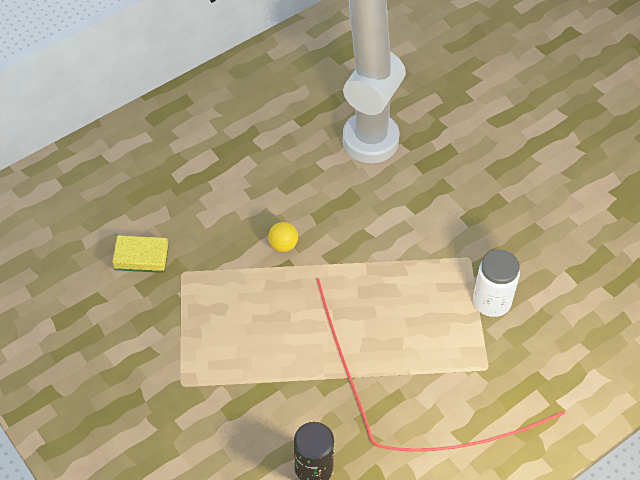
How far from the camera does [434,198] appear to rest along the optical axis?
2351mm

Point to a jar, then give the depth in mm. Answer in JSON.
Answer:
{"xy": [496, 283], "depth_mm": 2103}

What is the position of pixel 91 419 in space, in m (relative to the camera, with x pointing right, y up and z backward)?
(-0.401, -0.315, -2.076)

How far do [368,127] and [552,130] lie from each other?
0.40 meters

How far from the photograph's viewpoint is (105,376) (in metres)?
2.12

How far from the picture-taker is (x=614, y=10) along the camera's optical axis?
2.65m

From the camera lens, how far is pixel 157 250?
2.24 meters

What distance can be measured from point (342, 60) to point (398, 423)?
33.97 inches

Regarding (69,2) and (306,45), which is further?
(69,2)

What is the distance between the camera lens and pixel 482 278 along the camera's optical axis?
211.8cm

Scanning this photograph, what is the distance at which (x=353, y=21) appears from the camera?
2.13 m

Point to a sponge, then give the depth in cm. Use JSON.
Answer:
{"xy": [140, 254], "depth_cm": 223.7}

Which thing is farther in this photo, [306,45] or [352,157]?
[306,45]

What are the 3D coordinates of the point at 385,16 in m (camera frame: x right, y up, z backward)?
(0.118, 0.402, -2.125)

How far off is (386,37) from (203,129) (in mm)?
481

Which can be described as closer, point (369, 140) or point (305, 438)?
point (305, 438)

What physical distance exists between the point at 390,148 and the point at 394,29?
0.36m

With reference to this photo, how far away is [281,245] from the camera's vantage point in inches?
88.13

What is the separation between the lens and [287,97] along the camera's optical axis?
98.29 inches
